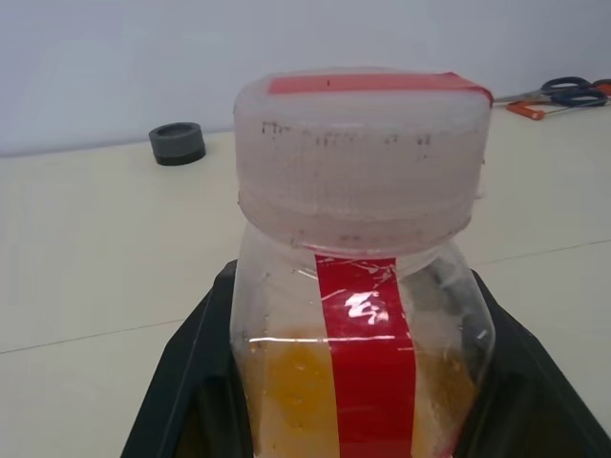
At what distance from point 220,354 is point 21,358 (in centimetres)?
21.6

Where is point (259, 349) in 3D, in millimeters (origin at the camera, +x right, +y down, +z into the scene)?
(-8, 20, 62)

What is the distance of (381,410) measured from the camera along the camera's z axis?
2.42 inches

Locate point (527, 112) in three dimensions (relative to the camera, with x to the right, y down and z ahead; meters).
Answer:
(0.302, -0.164, 0.526)

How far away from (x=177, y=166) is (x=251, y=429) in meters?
0.42

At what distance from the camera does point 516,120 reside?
514 mm

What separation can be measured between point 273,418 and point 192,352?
0.060 feet

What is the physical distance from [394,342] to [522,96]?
0.65 meters

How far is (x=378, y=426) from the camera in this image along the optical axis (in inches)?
2.46

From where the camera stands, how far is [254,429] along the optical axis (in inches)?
2.62

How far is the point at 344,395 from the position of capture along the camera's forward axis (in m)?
0.06

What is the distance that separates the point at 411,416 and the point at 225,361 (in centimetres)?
3.2

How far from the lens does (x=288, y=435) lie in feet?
0.22

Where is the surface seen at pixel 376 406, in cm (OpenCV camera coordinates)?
(1.1, 2.9, 6.1)

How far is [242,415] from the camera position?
64mm

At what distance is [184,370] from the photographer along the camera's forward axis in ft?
0.20

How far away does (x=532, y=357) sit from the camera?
66 millimetres
